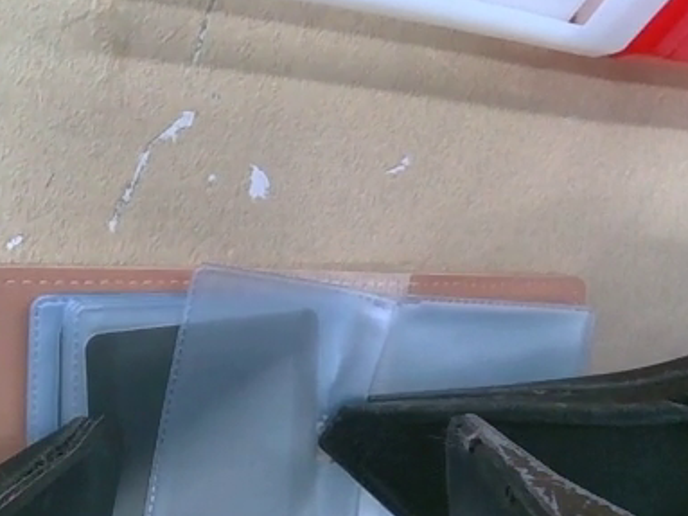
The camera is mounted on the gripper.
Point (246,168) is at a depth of seventeen centimetres.
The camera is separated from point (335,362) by eighteen centimetres.
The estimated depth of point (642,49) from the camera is eighteen centimetres.
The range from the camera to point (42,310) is sixteen centimetres.
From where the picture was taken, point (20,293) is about fifteen centimetres away.
